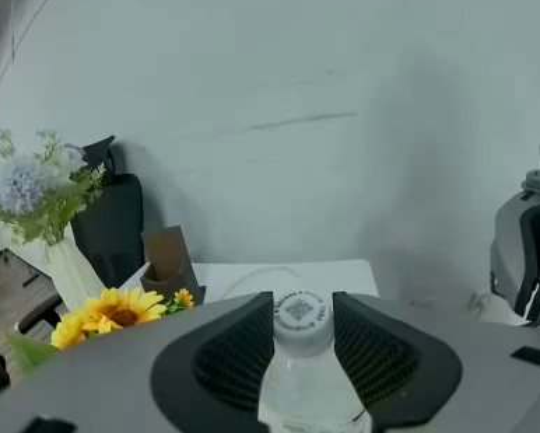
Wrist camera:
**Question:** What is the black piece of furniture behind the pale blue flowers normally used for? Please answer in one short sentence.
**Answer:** It is normally used for sitting, for example at a desk.

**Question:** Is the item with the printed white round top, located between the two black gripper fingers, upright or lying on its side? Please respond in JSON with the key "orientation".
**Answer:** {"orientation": "upright"}

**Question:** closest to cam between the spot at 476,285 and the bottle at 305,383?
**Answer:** bottle at 305,383

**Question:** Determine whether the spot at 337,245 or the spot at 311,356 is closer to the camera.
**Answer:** spot at 311,356

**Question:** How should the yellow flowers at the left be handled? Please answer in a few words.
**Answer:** Gently, without crushing the petals.

